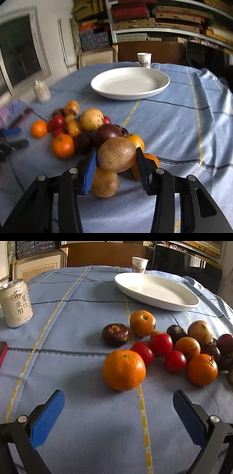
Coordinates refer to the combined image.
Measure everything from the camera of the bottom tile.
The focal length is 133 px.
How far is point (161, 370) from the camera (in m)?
0.174
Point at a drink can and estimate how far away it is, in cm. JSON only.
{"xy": [16, 302], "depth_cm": 17.6}
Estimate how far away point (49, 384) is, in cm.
14.3
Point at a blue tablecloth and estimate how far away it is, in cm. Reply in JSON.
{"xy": [82, 324], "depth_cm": 22.7}
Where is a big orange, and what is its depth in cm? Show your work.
Position in the image: (124, 370)
Edges: (117, 349), (130, 390)
Apparent span = sqrt((130 - 117)^2 + (390 - 349)^2) = 43 px
Actual span ≈ 4.5 cm
Depth = focal length * actual span / apparent span = 133 * 4.5 / 43 = 13.9 cm
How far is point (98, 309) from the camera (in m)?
0.267
